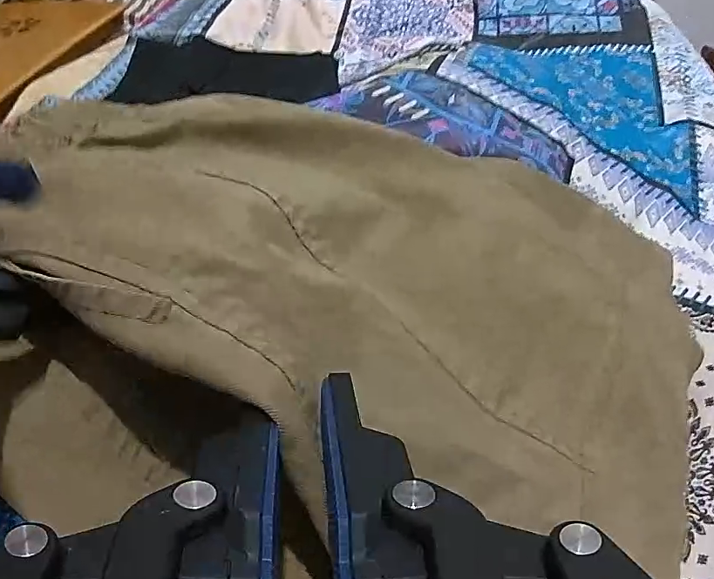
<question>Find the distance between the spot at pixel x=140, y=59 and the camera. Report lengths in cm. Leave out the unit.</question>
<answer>53.3</answer>
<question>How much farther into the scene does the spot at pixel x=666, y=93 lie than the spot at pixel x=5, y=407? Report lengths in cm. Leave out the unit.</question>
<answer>35.5</answer>
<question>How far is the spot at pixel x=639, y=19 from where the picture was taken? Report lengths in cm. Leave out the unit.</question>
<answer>53.8</answer>
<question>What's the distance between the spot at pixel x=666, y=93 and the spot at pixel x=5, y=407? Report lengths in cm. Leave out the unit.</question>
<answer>61.7</answer>
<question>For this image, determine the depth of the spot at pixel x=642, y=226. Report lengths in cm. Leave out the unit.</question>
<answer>38.2</answer>
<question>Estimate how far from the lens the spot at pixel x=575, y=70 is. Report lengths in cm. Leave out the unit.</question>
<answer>54.3</answer>
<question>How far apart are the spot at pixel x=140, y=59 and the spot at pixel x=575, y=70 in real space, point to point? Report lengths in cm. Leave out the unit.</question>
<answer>49.6</answer>
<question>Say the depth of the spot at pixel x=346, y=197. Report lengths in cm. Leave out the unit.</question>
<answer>20.6</answer>
